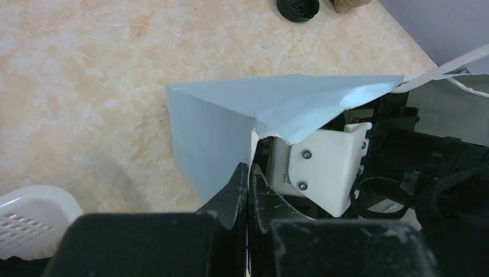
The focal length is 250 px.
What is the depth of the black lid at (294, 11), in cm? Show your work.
Real size ≈ 8.2 cm
Opposite edges: (279, 11), (318, 11)
Size in the image = 318 - 279 = 39 px
Distance = focal length * real size / size in the image = 250 * 8.2 / 39 = 52.6 cm
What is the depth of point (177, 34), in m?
0.44
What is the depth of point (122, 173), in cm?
34.8
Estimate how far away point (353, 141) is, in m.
0.14
